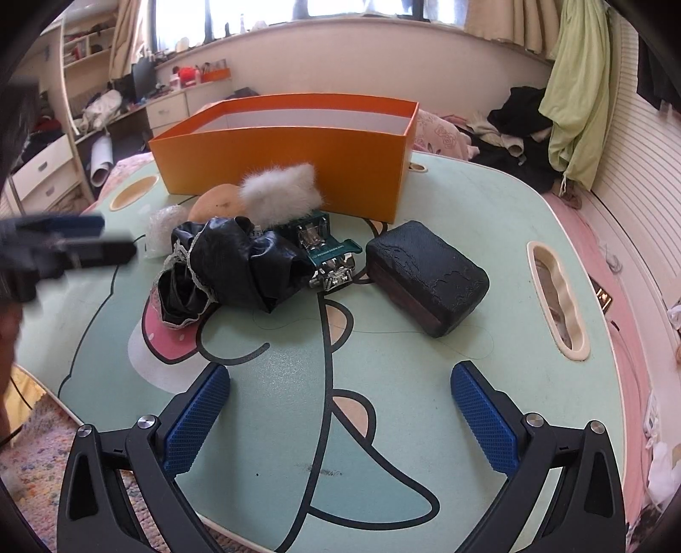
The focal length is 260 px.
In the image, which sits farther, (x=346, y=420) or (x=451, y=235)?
(x=451, y=235)

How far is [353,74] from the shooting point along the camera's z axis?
1014mm

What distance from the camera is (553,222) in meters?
0.20

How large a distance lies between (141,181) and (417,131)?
0.53 m

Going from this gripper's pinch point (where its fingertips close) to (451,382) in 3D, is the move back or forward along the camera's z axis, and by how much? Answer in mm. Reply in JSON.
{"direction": "back", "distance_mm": 23}

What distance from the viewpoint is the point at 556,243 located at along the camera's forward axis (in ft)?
0.57

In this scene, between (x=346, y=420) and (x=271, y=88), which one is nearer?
(x=346, y=420)

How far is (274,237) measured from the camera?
0.12m

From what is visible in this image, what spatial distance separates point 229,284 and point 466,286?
109 mm

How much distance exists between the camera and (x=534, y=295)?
0.14 meters

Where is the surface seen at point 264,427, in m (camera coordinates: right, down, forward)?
(-0.032, 0.059, 0.098)

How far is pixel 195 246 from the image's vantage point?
11.2 centimetres

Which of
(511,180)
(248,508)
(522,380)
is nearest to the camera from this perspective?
(248,508)

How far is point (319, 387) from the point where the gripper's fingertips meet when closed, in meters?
0.02

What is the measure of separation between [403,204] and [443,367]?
133 mm

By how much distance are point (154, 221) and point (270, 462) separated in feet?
0.58

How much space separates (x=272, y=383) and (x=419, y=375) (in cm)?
6.7

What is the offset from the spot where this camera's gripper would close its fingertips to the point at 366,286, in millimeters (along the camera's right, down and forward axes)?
(14, -39, 17)

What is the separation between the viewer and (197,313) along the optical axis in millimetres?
119

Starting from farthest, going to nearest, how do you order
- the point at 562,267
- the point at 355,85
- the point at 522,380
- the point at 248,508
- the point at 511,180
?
the point at 355,85 → the point at 511,180 → the point at 562,267 → the point at 522,380 → the point at 248,508

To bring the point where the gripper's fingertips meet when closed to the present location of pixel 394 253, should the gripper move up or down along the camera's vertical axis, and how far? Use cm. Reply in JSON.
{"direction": "up", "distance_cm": 5.4}

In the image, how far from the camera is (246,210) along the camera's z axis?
13.8cm

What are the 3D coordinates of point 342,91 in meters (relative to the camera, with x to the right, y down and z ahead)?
(0.014, -1.049, 1.099)

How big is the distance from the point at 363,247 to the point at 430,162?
165 mm

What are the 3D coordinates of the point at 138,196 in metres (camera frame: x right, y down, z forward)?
(-0.253, -0.118, 0.242)

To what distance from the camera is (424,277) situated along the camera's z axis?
0.373 feet

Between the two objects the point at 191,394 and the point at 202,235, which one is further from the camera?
the point at 202,235
